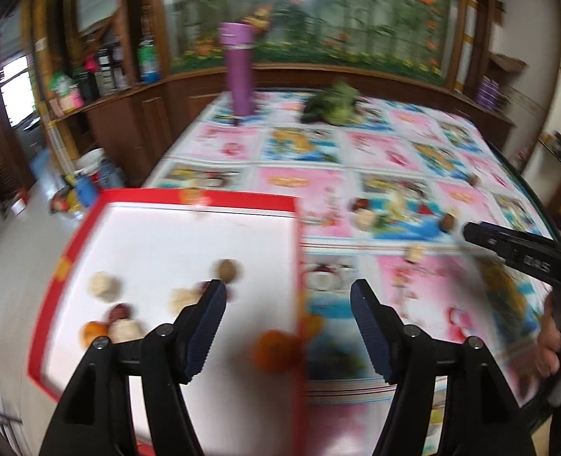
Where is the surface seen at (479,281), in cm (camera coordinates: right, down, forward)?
(23.7, 6.6, 20.1)

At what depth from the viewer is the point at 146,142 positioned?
4.112ft

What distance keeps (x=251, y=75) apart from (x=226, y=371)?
0.522 metres

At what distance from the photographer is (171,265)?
0.218 metres

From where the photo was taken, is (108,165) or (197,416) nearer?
(197,416)

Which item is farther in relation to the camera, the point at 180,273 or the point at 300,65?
the point at 300,65

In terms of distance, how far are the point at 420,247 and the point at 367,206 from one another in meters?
0.087

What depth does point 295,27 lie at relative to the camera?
0.946 metres

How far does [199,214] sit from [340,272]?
6.72 inches

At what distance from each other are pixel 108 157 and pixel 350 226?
1733mm

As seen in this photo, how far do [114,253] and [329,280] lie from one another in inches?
9.34

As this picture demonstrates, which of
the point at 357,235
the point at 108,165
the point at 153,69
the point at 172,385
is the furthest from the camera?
the point at 108,165

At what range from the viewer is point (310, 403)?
142 mm

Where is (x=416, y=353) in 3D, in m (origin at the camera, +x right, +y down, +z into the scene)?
(0.045, 0.042, 0.060)

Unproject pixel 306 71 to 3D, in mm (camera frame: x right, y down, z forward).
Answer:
(134, -834, 1051)

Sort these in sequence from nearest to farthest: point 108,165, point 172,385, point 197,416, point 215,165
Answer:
point 172,385 < point 197,416 < point 215,165 < point 108,165

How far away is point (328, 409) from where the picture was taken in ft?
0.454

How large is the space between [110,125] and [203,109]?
641 mm

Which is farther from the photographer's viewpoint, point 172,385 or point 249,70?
point 249,70

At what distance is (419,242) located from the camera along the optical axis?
245 mm

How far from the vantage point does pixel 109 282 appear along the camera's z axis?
0.171 meters

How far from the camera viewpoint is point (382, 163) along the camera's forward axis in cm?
35.6

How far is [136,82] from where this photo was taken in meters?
1.046
